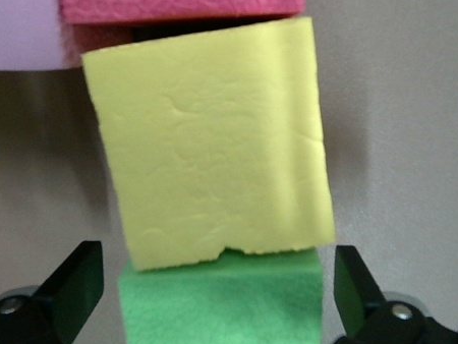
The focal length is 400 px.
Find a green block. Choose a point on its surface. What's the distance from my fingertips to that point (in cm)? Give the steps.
Where the fingertips would meet: at (219, 265), depth ≈ 16.4 cm
Green block: at (239, 304), depth ≈ 11.2 cm
Forward = object depth − fingertip depth = 11.2 − 16.4 = -5.2 cm
Right of the fingertips ≈ 0.9 cm
Down from the fingertips ≈ -0.8 cm
Distance = √(forward² + right² + down²) = √((-5.2)² + 0.9² + (-0.8)²) = 5.3 cm
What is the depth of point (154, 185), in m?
0.107
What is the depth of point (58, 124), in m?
0.164
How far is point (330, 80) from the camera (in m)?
0.158
